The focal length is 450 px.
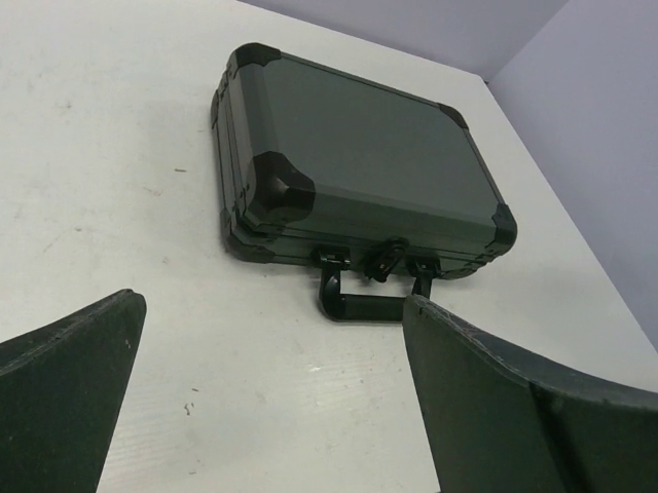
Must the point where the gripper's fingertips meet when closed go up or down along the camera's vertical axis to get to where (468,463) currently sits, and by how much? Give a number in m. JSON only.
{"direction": "down", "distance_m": 0.028}

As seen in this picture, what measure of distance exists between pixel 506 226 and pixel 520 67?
0.627 metres

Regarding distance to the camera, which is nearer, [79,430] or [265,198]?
[79,430]

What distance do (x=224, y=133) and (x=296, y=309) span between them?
19.5cm

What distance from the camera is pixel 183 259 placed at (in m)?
0.396

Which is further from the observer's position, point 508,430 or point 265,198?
point 265,198

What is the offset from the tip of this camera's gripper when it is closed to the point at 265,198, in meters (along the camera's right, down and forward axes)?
(-0.032, -0.057, 0.211)

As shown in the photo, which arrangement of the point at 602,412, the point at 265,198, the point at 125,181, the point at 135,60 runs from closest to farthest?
the point at 602,412 → the point at 265,198 → the point at 125,181 → the point at 135,60

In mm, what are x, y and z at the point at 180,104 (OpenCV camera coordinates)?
(-170, -163, 496)

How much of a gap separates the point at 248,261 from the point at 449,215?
0.206 metres

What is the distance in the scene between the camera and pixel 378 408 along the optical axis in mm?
419

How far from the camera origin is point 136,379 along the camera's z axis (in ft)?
1.055

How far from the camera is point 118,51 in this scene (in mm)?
491

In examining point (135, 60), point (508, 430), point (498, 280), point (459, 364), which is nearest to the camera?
point (508, 430)

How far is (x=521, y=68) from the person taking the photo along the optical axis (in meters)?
0.970

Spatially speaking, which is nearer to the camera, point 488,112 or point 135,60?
point 135,60

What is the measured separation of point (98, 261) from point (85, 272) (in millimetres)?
14

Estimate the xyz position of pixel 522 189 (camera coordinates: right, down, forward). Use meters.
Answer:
(0.333, -0.099, 0.804)

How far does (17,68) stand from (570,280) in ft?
2.547

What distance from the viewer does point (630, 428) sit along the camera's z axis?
0.176ft

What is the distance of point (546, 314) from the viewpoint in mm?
637

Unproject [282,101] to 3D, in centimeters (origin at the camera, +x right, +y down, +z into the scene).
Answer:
(-4.5, -13.7, 41.9)

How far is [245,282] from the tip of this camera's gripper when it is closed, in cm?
27.6

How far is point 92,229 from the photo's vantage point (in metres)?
0.365

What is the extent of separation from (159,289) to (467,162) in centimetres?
37.3

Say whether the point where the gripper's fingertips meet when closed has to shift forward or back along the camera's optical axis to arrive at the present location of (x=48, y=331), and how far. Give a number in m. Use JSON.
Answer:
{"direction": "back", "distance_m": 0.051}

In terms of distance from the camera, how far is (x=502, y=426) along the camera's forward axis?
83 mm
